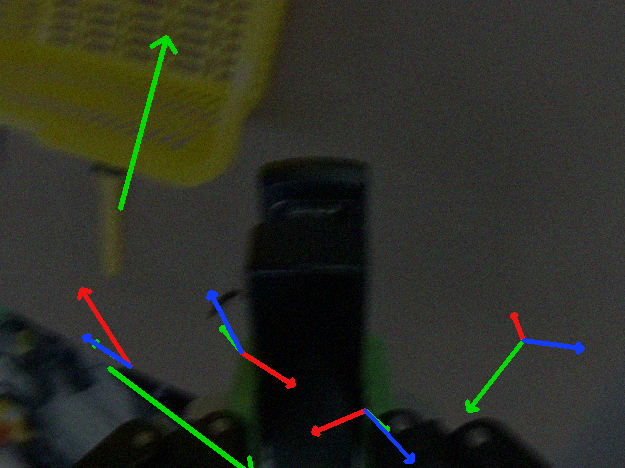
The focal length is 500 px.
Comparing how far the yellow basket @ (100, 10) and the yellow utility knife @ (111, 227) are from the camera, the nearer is the yellow basket.
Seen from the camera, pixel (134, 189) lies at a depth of 52.6 cm.
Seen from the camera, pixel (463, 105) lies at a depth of 43.6 cm.
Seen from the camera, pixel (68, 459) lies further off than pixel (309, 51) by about 47.5 cm.
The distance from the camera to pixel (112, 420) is 85.3 cm.
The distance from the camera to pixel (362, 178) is 13.0 cm.
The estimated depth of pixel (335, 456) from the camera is 12.6 cm.
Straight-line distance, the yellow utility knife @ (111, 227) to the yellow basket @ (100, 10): 23.8 cm.
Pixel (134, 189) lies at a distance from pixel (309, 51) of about 24.0 cm.
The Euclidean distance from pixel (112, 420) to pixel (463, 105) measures 80.9 cm.
